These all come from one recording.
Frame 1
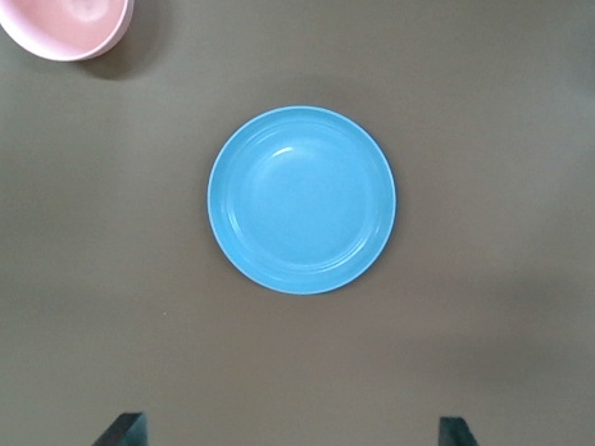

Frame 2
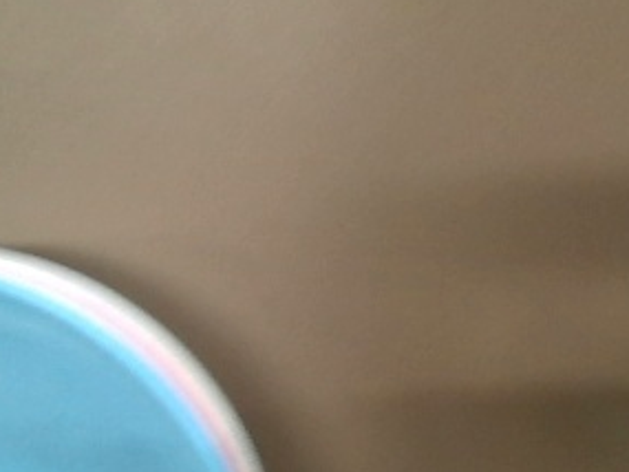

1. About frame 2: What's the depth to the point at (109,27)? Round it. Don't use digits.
Twenty-seven centimetres.
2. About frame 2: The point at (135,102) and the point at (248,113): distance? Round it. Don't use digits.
Four centimetres.
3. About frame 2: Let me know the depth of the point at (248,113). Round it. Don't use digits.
Twenty-seven centimetres.
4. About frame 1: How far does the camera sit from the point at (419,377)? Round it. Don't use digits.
Fifty-seven centimetres.
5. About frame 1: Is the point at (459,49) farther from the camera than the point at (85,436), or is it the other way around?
The point at (85,436).
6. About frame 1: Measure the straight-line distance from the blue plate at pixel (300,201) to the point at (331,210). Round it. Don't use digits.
Four centimetres.
